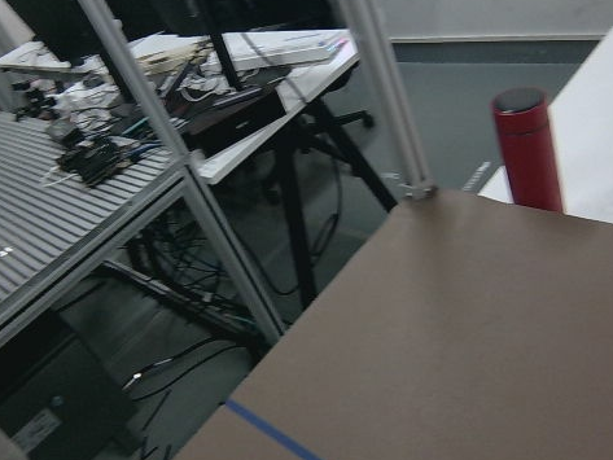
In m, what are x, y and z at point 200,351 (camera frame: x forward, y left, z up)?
(1.869, 0.329, -0.377)

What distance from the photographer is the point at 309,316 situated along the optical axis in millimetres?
720

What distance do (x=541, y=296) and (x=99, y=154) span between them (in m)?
1.023

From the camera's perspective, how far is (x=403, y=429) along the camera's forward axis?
0.566 metres

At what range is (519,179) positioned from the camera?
0.714 metres

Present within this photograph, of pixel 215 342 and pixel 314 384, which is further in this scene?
pixel 215 342

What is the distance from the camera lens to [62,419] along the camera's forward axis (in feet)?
4.808

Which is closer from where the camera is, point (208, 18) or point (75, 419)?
point (208, 18)

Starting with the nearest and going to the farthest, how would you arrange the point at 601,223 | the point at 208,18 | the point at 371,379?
the point at 371,379 → the point at 601,223 → the point at 208,18

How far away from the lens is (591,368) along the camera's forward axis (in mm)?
548

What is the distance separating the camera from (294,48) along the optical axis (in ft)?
5.024

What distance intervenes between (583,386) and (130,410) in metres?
1.300

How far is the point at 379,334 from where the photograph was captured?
0.662 metres

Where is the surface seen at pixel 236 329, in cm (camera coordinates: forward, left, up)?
(176.5, 20.5, -29.1)

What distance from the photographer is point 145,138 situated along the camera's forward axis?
1.347 metres

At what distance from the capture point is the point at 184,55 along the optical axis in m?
1.686

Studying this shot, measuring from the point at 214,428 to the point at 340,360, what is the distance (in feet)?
0.495

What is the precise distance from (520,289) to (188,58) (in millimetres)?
1246

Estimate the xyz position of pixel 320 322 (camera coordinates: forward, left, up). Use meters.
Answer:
(0.707, -0.017, -0.107)

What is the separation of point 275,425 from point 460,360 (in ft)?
0.649

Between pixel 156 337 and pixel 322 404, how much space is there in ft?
4.841

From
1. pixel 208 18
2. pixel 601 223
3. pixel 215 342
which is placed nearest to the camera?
pixel 601 223
